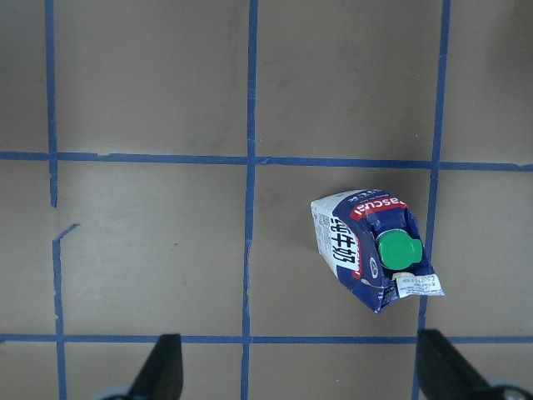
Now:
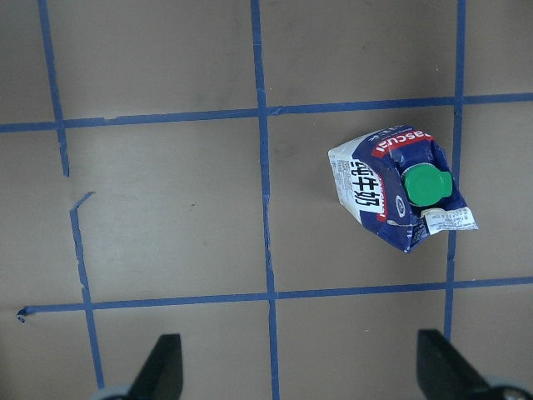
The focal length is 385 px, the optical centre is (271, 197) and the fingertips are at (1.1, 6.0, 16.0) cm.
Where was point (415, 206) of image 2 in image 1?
[387, 268]
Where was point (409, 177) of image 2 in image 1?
[383, 241]
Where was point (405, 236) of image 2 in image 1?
[377, 297]
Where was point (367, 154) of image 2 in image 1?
[346, 214]
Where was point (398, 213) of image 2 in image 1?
[371, 274]
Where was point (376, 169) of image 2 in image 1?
[354, 229]
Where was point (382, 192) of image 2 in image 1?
[358, 251]
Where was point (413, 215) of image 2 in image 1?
[385, 277]
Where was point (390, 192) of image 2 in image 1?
[365, 252]
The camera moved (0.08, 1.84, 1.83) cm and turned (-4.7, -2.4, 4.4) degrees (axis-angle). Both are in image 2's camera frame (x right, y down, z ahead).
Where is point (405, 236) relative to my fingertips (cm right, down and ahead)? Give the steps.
Match in image 1: (377, 297)
Lens distortion: small
Corrected for the turn = (377, 297) rotated by (4.7, 2.4, -4.4) degrees = (399, 256)
Disparity in y = 256 - 236 = 20 px
Pixels from centre = 256 - 197 = 59 px
Depth = (focal length * move down - pixels from centre * move ahead) / disparity = (385 * 1.84 - 59 * 1.83) / 20 = (708.4 - 107.97) / 20 = 600.43 / 20 = 30.0 cm
Right of the camera = (x - centre x) * depth / focal length = (405 - 271) * 30.0 / 385 = 10.4 cm
Down from the camera = (y - centre y) * depth / focal length = (236 - 197) * 30.0 / 385 = 3.0 cm
Offset = (right, down, depth) - fingertips = (10.4, 3.0, 30.0) - (1.1, 6.0, 16.0) = (9.3, -3.0, 14.0) cm
If I closed now, would that point be between the fingertips? no
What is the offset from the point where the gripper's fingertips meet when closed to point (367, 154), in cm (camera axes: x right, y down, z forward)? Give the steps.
Match in image 1: (346, 214)
Lens distortion: small
Corrected for the turn = (346, 214) rotated by (4.7, 2.4, -4.4) degrees = (363, 176)
Disparity in y = 176 - 154 = 22 px
Pixels from centre = 176 - 197 = -21 px
Depth = (focal length * move down - pixels from centre * move ahead) / disparity = (385 * 1.84 - (-21) * 1.83) / 22 = (708.4 - (-38.43)) / 22 = 746.83 / 22 = 33.9 cm
Right of the camera = (x - centre x) * depth / focal length = (367 - 271) * 33.9 / 385 = 8.5 cm
Down from the camera = (y - centre y) * depth / focal length = (154 - 197) * 33.9 / 385 = -3.8 cm
Offset = (right, down, depth) - fingertips = (8.5, -3.8, 33.9) - (1.1, 6.0, 16.0) = (7.4, -9.8, 17.9) cm
If I closed now, would that point be between the fingertips? no
